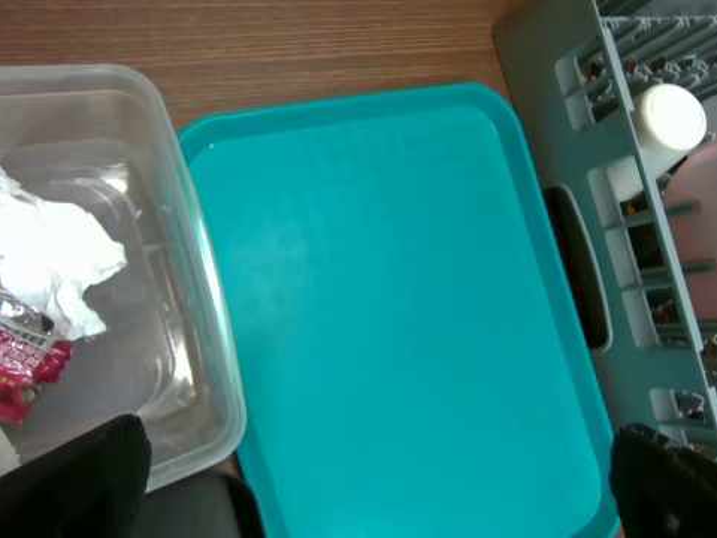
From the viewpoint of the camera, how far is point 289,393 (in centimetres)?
33.2

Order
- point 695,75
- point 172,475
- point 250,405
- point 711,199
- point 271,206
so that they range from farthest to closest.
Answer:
point 695,75
point 711,199
point 271,206
point 250,405
point 172,475

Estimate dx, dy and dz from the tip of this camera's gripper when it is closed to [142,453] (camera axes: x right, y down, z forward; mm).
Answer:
(-46, 2, 2)

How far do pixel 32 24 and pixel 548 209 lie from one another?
1.347ft

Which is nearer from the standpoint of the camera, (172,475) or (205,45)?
(172,475)

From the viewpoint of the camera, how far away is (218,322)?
22.7cm

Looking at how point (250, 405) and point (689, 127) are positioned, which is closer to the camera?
point (250, 405)

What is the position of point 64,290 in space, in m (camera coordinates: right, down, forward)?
(-0.154, 0.011, 0.261)

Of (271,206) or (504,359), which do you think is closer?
(271,206)

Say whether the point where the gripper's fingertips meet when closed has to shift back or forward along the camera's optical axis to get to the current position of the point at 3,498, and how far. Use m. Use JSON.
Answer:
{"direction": "back", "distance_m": 0.031}

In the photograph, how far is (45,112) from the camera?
0.24 meters

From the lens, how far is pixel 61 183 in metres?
0.29

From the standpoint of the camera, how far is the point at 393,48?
15.96 inches

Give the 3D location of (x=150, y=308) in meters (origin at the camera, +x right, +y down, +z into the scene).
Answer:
(-0.129, 0.025, 0.307)

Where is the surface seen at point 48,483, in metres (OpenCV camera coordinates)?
(-0.044, 0.030, 0.070)

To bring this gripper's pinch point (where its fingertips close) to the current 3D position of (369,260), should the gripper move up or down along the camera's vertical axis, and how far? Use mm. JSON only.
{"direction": "up", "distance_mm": 40}

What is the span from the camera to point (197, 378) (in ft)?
1.01

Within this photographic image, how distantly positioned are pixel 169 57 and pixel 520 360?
0.35m

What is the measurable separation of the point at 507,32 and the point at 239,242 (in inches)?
12.15

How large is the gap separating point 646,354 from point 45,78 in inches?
17.27

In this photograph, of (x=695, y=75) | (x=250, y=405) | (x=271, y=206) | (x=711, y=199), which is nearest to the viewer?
(x=250, y=405)

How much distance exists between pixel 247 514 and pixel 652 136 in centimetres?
38.8

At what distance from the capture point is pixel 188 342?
310 mm

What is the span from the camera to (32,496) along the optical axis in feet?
0.22

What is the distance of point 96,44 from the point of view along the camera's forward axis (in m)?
0.32

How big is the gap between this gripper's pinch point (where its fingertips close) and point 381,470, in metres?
0.28

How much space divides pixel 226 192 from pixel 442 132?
188mm
